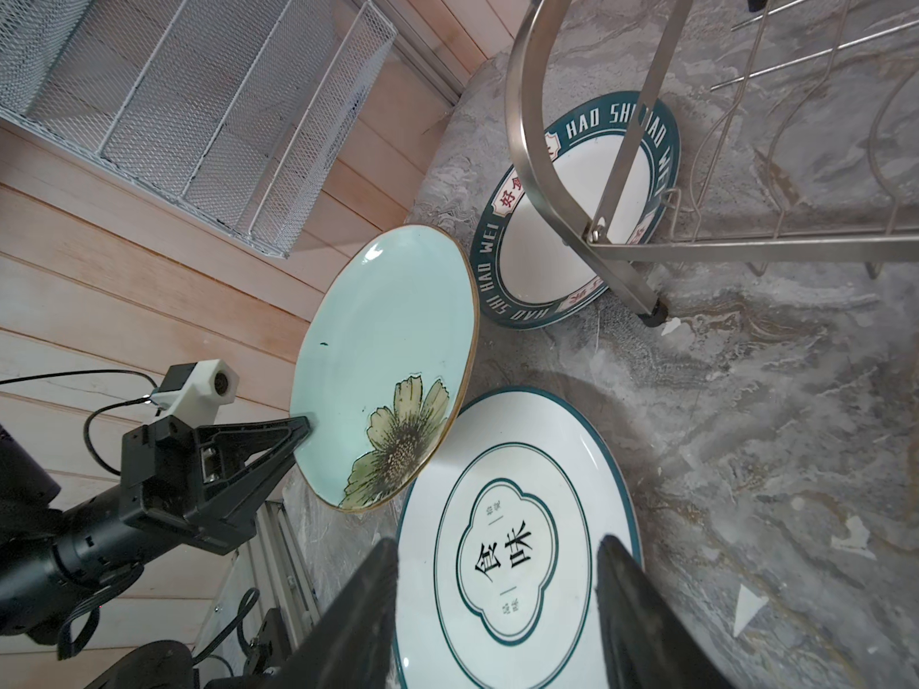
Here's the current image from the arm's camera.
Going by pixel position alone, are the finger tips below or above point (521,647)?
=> above
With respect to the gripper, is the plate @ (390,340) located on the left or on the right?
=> left
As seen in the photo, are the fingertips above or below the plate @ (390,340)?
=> below
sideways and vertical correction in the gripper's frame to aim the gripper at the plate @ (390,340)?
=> 8.5 cm to the left, 4.2 cm down
